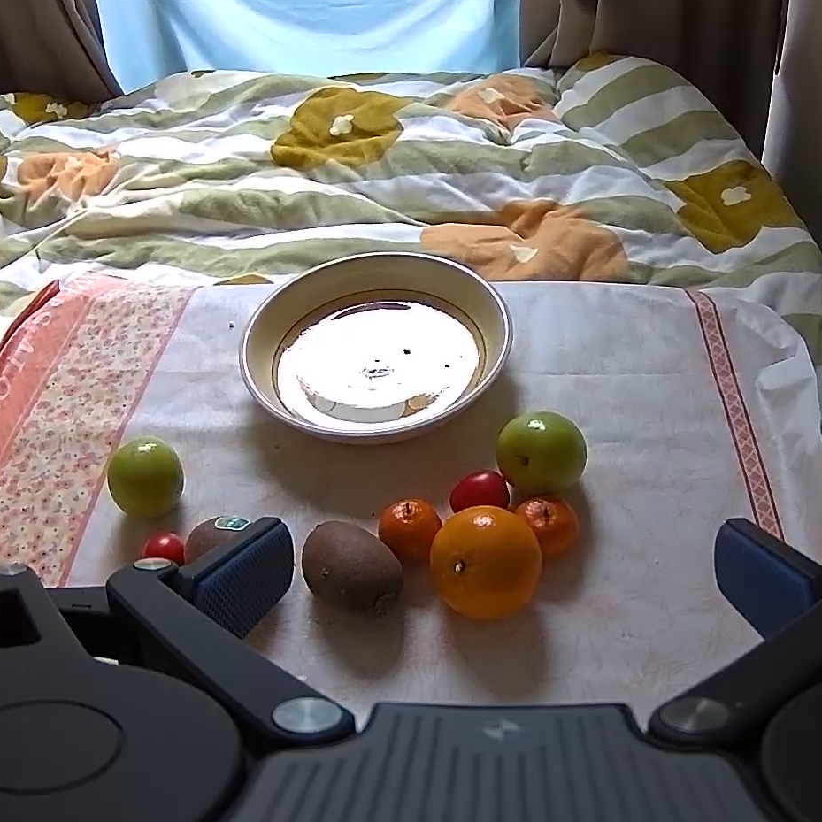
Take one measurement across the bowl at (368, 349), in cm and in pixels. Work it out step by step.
Real size ≈ 19.9 cm
Edge pixels: (242, 352), (511, 343)
Size in the image = √((511 - 242)² + (352 - 343)²) = 269 px
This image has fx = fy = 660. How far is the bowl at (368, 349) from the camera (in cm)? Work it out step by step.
Depth = focal length · real size / size in the image = 660 · 19.9 / 269 = 48.8 cm
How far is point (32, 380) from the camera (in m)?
0.479
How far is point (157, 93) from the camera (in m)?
1.343
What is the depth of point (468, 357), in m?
0.493
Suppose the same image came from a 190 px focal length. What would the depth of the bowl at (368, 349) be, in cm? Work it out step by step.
Depth = focal length · real size / size in the image = 190 · 19.9 / 269 = 14.1 cm
